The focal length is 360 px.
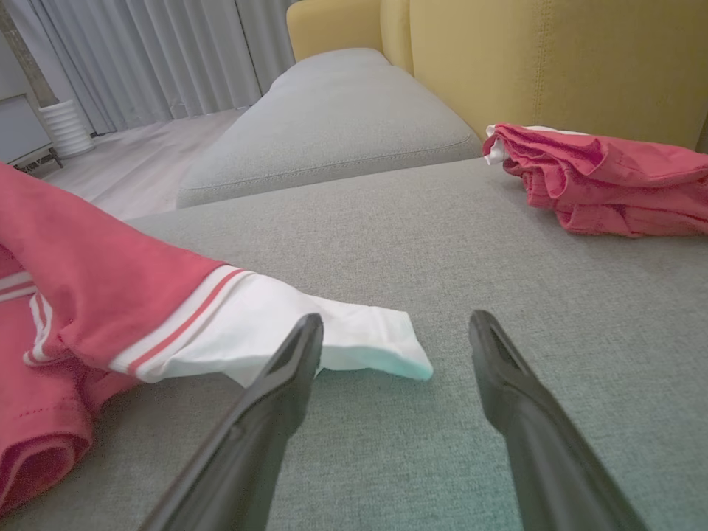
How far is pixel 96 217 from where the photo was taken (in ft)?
0.730

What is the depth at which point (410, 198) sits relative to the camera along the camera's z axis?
1.089ft

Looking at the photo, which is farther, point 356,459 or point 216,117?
point 216,117

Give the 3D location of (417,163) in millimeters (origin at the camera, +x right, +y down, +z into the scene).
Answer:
(108, -172, 619)

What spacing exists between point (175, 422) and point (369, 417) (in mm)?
94

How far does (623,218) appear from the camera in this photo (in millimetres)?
219

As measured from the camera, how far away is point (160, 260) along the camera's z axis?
0.207m

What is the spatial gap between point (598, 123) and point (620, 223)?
1.297 feet

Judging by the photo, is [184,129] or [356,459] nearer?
[356,459]

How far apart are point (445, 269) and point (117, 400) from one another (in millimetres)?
198

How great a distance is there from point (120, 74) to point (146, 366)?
14.078 feet

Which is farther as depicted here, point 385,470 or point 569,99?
point 569,99

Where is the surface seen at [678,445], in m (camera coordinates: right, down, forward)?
(0.129, 0.071, 0.124)

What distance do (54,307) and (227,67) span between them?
392.4 centimetres

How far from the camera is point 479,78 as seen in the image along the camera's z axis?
672 millimetres

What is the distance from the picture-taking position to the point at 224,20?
3.321 m

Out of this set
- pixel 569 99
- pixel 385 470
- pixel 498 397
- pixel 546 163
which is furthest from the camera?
pixel 569 99

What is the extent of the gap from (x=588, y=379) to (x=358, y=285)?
0.137m

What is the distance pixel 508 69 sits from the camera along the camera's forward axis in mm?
550

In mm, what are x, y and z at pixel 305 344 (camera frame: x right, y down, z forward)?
(-12, 20, 93)

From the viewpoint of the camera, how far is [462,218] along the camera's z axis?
0.925 ft

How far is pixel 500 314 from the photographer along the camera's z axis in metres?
0.192

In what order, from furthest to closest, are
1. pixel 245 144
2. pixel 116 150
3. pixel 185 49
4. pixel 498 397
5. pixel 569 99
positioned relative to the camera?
pixel 185 49
pixel 116 150
pixel 245 144
pixel 569 99
pixel 498 397
